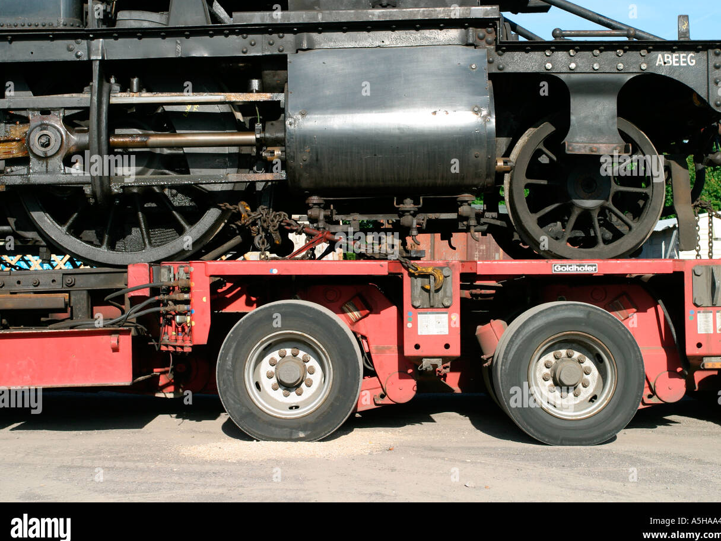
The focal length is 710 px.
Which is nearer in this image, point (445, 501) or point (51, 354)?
point (445, 501)

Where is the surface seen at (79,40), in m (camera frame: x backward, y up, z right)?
(-6.78, 2.18, -2.67)

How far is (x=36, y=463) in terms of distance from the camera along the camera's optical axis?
5.79m

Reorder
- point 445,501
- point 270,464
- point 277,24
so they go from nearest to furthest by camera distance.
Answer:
1. point 445,501
2. point 270,464
3. point 277,24

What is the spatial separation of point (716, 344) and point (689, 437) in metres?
0.93

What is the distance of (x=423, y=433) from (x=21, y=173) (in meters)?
4.65

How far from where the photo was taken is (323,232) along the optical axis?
6.85 meters

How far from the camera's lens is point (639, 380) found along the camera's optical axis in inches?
251

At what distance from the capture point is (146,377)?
679 centimetres

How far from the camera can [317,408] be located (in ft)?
20.8

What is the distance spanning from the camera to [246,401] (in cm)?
638

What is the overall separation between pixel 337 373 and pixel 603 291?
275 centimetres

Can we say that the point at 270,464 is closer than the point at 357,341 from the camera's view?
Yes

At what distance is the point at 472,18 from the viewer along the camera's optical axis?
6.62 metres

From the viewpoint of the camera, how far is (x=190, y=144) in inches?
271

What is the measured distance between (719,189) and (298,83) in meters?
25.7

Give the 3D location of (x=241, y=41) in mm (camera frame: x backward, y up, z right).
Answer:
(-6724, 2155, -1119)

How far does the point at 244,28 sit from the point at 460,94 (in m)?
2.11

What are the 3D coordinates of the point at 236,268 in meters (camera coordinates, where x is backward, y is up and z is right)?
(-6.43, 0.02, -1.12)

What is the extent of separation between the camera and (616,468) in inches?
216

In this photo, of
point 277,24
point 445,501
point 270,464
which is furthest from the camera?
point 277,24

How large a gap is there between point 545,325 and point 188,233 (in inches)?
143

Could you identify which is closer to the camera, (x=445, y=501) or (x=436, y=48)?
(x=445, y=501)
